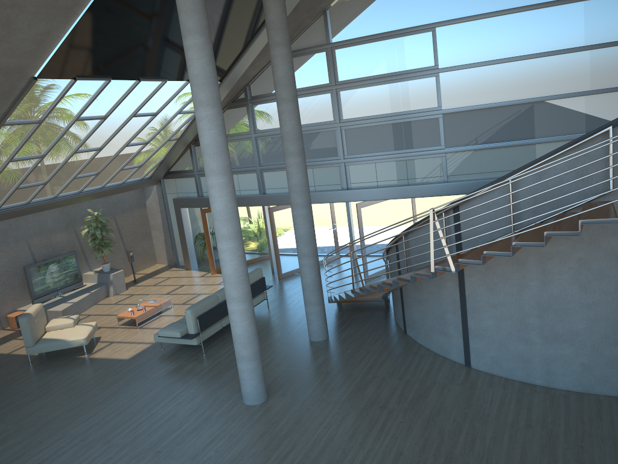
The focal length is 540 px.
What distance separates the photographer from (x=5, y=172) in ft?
34.8

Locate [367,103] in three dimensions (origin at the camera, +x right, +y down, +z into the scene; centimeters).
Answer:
(139, -305, 1267)

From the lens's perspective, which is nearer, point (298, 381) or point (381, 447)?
point (381, 447)

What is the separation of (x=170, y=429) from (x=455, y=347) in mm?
4487

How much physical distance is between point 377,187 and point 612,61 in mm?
5484

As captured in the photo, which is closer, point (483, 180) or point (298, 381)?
point (298, 381)

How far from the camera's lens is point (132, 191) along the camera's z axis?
679 inches

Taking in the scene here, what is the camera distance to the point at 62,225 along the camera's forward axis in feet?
48.8

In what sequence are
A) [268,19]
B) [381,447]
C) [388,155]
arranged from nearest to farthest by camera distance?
[381,447], [268,19], [388,155]

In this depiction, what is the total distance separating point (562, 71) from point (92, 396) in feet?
36.1

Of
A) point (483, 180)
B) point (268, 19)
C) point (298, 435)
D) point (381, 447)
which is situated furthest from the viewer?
point (483, 180)

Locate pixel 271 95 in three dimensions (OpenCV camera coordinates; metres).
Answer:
(-0.97, -3.49, 13.73)

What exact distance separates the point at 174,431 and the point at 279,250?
7.22 meters

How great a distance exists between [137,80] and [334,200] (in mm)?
5399

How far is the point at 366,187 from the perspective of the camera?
1308 cm

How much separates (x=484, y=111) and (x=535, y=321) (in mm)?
5937

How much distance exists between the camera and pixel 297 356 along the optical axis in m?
9.49

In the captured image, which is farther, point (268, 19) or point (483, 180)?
point (483, 180)

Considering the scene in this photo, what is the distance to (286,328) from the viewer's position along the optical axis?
10886 millimetres

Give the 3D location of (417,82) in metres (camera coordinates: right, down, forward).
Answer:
(2.45, -3.38, 12.12)

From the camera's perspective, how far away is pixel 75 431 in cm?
794

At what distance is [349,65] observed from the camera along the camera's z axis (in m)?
12.6

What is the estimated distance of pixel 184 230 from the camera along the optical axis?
54.0 feet
